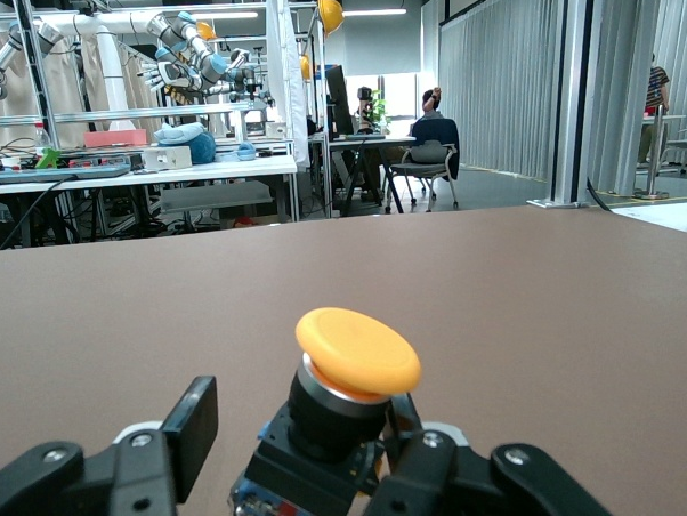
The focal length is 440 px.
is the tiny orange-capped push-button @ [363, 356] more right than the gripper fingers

yes

